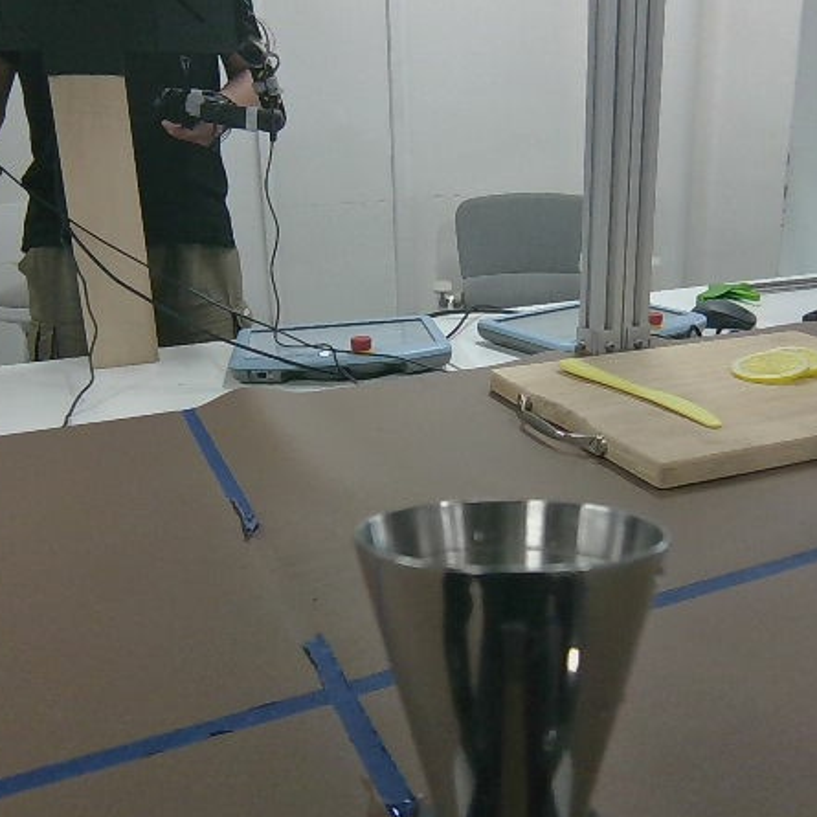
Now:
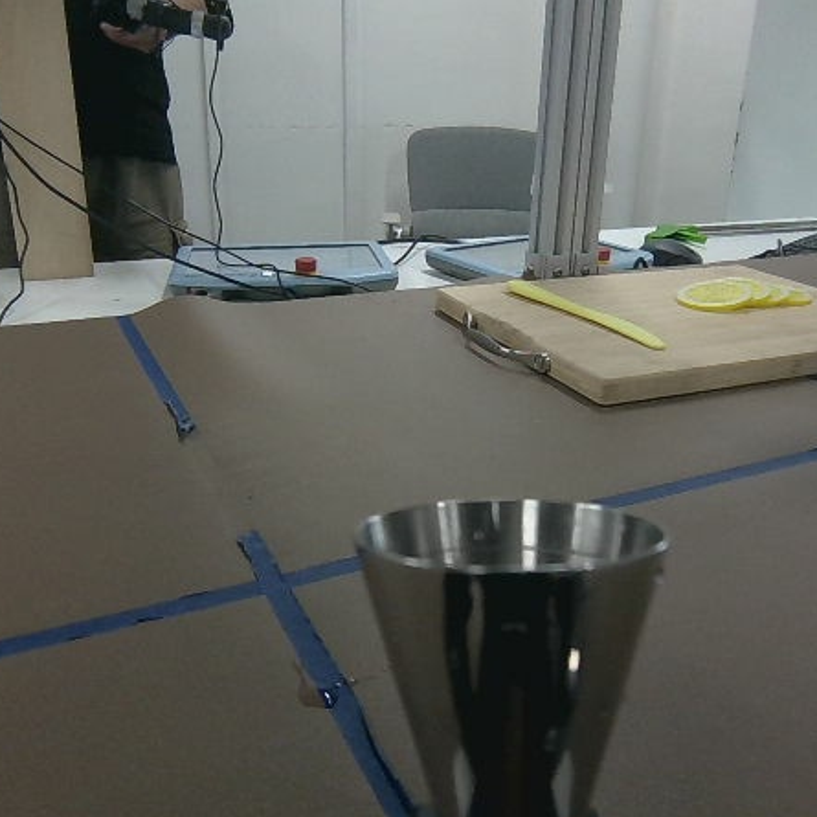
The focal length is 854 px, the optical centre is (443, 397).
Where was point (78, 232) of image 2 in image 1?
[143, 321]
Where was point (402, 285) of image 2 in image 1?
[456, 360]
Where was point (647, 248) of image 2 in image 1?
[700, 310]
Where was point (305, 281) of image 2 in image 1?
[361, 360]
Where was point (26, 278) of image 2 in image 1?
[95, 366]
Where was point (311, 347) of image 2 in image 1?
[369, 436]
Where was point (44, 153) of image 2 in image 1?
[112, 248]
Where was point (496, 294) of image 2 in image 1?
[549, 374]
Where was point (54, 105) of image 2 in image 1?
[120, 203]
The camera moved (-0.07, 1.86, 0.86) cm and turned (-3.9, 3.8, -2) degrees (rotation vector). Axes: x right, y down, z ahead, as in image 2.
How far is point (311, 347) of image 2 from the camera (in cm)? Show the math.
Same point in image 1: (369, 436)
Lens distortion: small
With the camera's turn undone = (369, 436) rotated by (3.9, -3.8, 2) degrees = (311, 374)
Disparity in y = 374 - 347 = 27 px
Pixels from centre = 374 - 397 = -23 px
Depth = (focal length * move down - pixels from centre * move ahead) / disparity = (854 * 1.86 - (-23) * 0.86) / 27 = (1588.44 - (-19.78)) / 27 = 1608.22 / 27 = 59.6 cm
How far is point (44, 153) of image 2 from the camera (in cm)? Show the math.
Same point in image 1: (112, 248)
Lens distortion: small
With the camera's turn undone = (112, 248) rotated by (3.9, -3.8, 2) degrees = (46, 169)
Disparity in y = 169 - 153 = 16 px
Pixels from centre = 169 - 397 = -228 px
Depth = (focal length * move down - pixels from centre * move ahead) / disparity = (854 * 1.86 - (-228) * 0.86) / 16 = (1588.44 - (-196.08)) / 16 = 1784.52 / 16 = 111.5 cm
